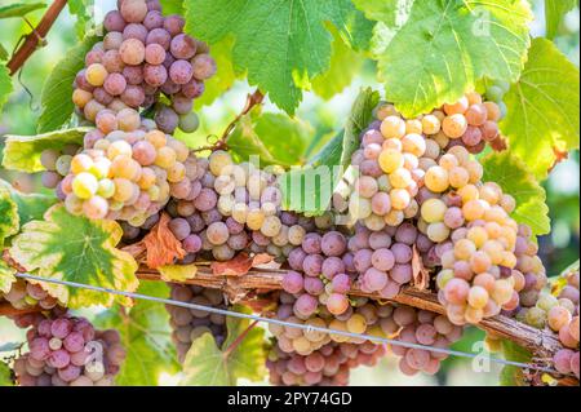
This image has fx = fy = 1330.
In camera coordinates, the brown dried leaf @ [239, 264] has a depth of 92.1 centimeters.
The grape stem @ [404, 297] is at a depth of 89.9 centimeters.
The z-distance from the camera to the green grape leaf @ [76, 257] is 92.8 centimeters.
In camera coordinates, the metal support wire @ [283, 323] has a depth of 89.9 centimeters.
